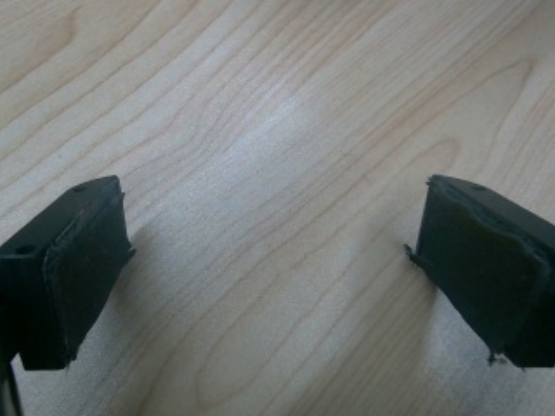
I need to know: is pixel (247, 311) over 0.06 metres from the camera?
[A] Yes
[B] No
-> A
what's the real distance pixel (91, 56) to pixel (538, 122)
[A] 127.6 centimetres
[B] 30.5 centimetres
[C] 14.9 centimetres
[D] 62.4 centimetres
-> C
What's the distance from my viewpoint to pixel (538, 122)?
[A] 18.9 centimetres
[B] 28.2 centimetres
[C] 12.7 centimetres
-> C
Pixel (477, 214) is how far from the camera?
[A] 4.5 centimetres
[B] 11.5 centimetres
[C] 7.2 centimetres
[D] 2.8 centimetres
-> C
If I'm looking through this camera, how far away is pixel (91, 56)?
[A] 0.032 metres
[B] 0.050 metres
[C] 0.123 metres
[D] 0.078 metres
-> C
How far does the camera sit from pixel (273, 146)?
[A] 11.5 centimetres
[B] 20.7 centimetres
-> A
